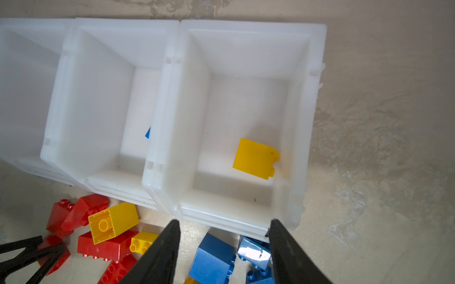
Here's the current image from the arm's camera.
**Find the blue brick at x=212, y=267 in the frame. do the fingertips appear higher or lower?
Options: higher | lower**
higher

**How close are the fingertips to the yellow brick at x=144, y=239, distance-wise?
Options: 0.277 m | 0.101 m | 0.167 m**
0.167 m

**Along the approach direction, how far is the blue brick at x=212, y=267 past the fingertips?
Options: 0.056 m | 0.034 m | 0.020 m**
0.034 m

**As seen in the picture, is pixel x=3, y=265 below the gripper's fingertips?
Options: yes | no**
yes

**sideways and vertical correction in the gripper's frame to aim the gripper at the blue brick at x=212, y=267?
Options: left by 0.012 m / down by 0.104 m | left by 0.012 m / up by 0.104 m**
left by 0.012 m / down by 0.104 m

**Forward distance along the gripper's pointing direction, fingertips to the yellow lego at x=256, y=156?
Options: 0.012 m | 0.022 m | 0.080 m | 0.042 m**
0.080 m

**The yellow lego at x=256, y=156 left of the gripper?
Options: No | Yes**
No

